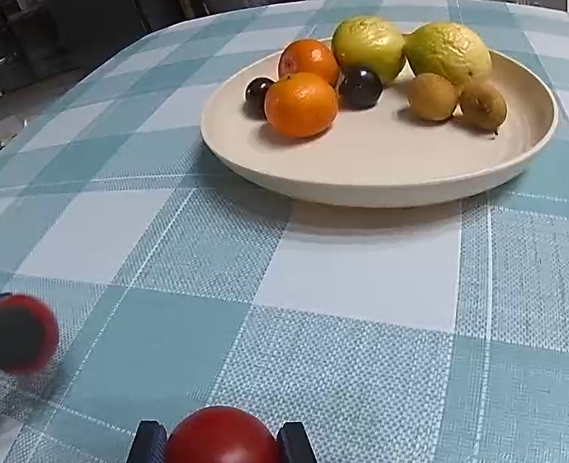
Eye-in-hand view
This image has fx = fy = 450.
The surface at (564,122) and the surface at (476,310): which is further from the camera? Tell me briefly. -> The surface at (564,122) is further.
closest to cam between the surface at (228,306) and the surface at (54,115)? Tell me briefly. -> I'd say the surface at (228,306).
How far does the camera sit from the surface at (467,88), in metres? Tell me briefly. -> The depth is 0.234 m.
